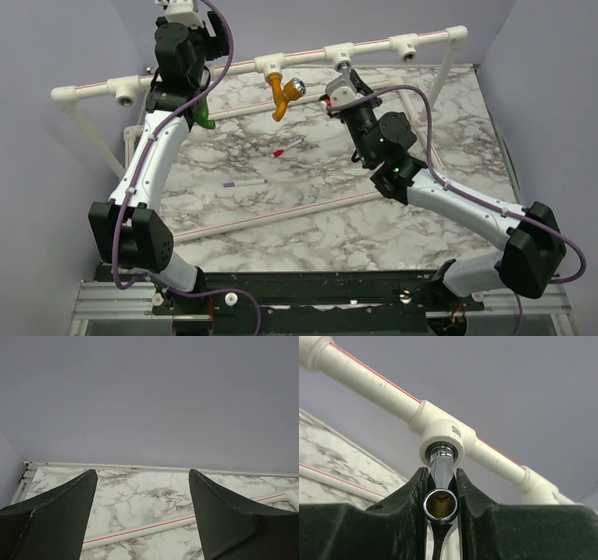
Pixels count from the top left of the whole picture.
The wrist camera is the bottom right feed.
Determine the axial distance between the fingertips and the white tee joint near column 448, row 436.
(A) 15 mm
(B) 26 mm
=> (A) 15 mm
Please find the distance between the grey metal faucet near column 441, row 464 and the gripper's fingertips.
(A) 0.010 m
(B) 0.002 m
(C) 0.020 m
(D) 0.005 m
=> (C) 0.020 m
